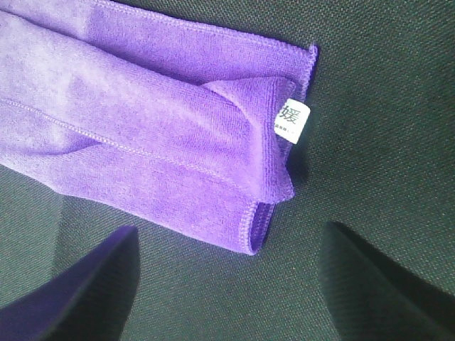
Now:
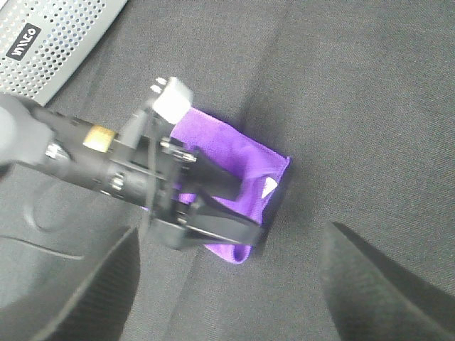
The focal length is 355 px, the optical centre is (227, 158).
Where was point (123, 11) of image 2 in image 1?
out of view
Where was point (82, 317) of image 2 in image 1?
on the gripper
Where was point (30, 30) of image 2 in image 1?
out of view
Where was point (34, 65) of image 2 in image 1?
out of view
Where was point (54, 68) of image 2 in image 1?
out of view
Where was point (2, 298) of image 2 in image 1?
out of view
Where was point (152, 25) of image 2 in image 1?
out of view
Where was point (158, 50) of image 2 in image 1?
out of view
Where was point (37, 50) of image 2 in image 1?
out of view
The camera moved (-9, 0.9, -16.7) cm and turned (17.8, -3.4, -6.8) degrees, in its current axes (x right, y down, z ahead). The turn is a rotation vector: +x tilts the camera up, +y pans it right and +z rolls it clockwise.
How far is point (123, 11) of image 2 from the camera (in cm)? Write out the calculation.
In image 1: out of view, so can't triangulate
Estimated depth ≈ 54.8 cm
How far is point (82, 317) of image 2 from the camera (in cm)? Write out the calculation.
In image 1: it moves with the camera, so can't triangulate
Estimated depth ≈ 7.7 cm
